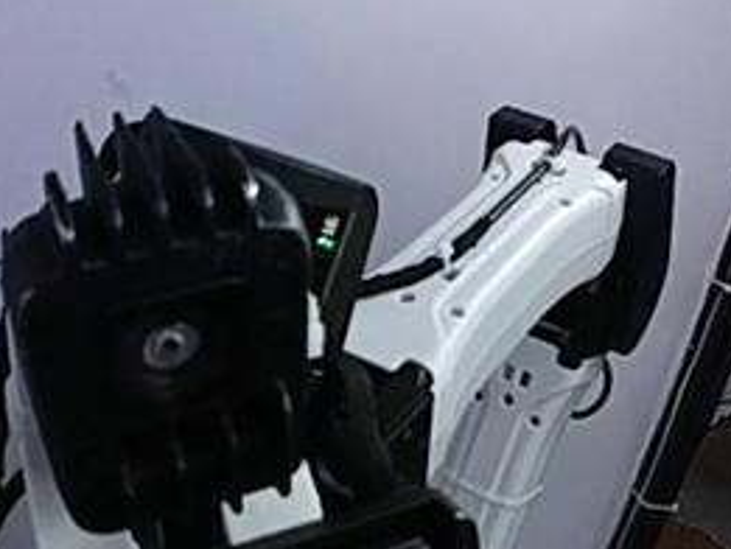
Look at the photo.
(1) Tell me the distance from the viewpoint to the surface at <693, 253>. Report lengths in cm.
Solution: Looks like 75.6 centimeters.
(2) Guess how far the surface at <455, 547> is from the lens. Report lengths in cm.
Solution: Close to 17.3 centimeters.
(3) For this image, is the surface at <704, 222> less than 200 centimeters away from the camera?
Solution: yes
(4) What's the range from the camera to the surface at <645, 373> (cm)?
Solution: I'd say 78.5 centimeters.
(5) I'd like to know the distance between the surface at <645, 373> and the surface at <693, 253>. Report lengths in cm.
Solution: Straight line: 11.0 centimeters.
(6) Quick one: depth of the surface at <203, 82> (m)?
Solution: It's 0.660 meters away.
